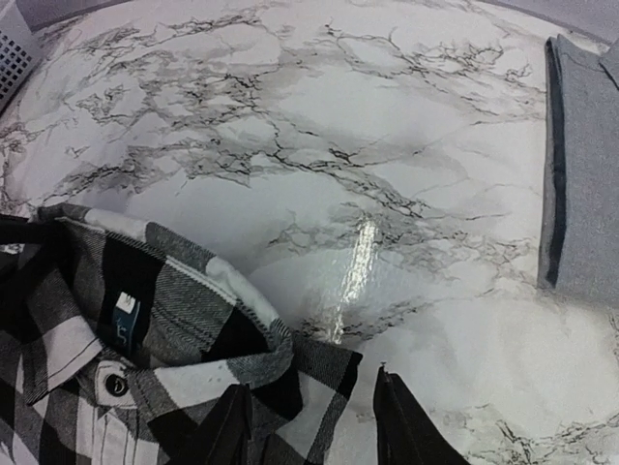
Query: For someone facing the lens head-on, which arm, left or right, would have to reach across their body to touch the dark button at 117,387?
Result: left
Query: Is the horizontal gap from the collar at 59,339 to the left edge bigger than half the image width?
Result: no
